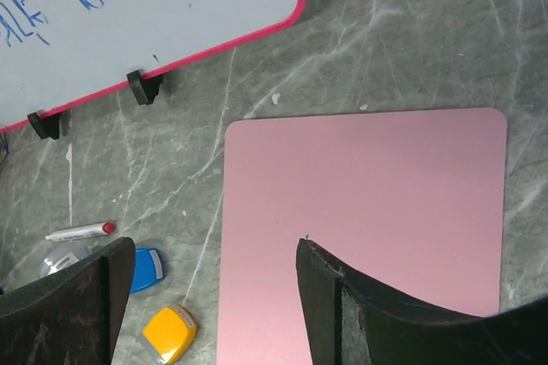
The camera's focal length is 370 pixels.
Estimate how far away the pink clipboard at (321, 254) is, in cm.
28.8
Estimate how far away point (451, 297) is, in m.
0.27
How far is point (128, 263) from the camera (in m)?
0.14
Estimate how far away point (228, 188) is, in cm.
34.5
